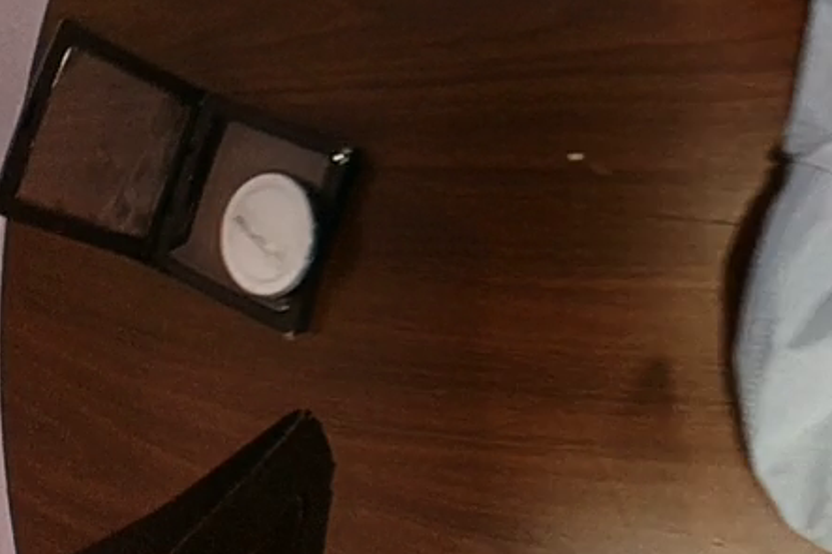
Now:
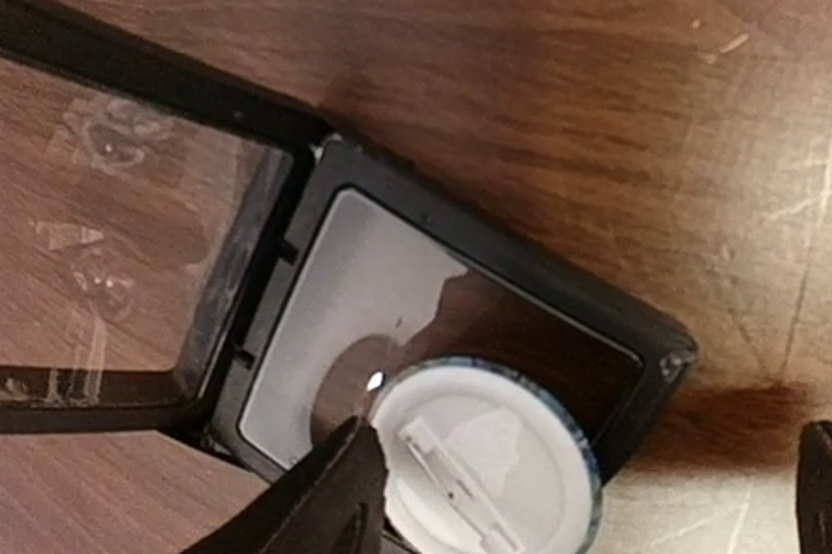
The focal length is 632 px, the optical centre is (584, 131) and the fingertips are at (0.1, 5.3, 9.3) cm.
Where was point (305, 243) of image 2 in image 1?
[200, 146]
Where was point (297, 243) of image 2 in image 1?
[195, 146]
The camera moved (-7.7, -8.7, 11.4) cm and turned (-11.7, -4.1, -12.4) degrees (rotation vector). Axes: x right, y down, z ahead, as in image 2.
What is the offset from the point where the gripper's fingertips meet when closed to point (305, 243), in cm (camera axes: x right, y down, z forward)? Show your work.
In image 1: (200, 146)
Lens distortion: too large to triangulate
Depth by eye ≈ 10.0 cm
Right of the camera ≈ -4.8 cm
Down from the camera ≈ 1.9 cm
Offset = (right, down, depth) - fingertips = (-4.8, 1.9, 10.0) - (0.1, 5.3, 9.3) = (-4.9, -3.4, 0.7) cm
If I closed now, would that point be between the fingertips? no
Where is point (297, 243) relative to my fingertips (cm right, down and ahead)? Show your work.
In image 1: (195, 146)
Lens distortion: too large to triangulate
Depth by eye ≈ 10.0 cm
Right of the camera ≈ -4.9 cm
Down from the camera ≈ 1.9 cm
Offset = (right, down, depth) - fingertips = (-4.9, 1.9, 10.0) - (0.1, 5.3, 9.3) = (-5.0, -3.4, 0.7) cm
If I closed now, would that point be between the fingertips? no
